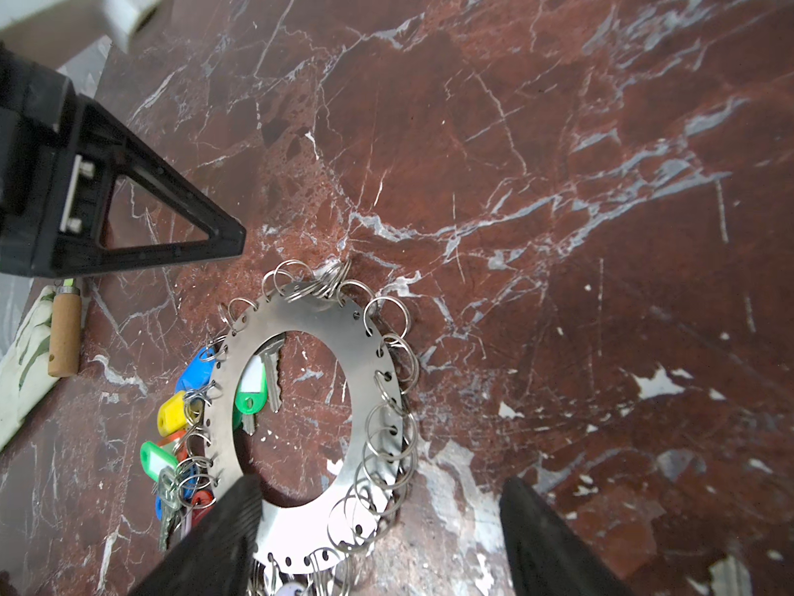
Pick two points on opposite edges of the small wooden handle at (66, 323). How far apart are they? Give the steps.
Actual size ≈ 8.2 cm
Opposite edges: (62, 377), (69, 293)
Size in the image = √((69 - 62)² + (377 - 293)²) = 84 px
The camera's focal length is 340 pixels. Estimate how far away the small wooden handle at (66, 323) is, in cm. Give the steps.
Depth = focal length × actual size / size in the image = 340 × 8.2 / 84 = 33.2 cm
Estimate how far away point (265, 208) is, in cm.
24.4
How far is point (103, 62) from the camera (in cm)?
58.2
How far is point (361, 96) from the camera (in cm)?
21.7
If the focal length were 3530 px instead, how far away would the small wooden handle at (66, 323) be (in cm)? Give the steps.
Depth = focal length × actual size / size in the image = 3530 × 8.2 / 84 = 344.6 cm
